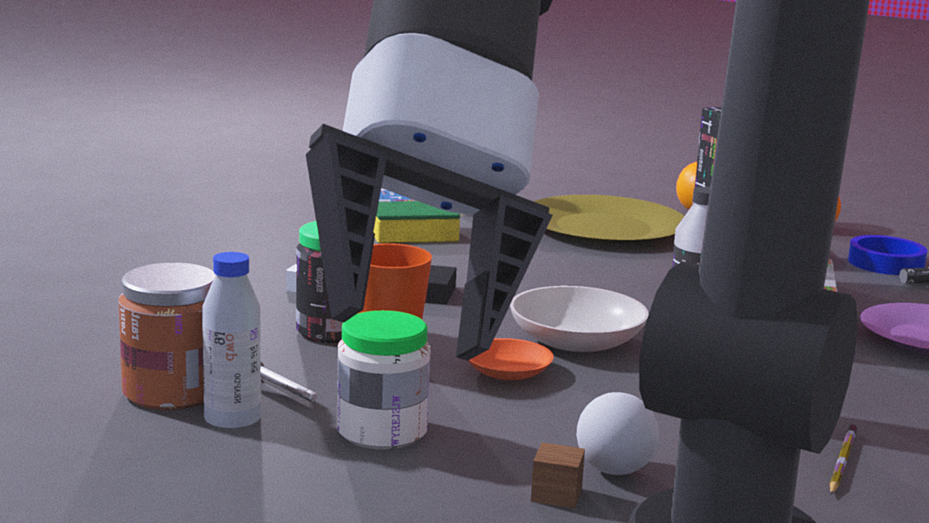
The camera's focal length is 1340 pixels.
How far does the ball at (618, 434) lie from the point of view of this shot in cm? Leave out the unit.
105.9
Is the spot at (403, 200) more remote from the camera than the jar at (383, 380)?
Yes.
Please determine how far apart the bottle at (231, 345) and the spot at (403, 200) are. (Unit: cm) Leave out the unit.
68.8
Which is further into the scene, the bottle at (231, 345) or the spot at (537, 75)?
spot at (537, 75)
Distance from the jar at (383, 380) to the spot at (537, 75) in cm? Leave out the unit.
194.2
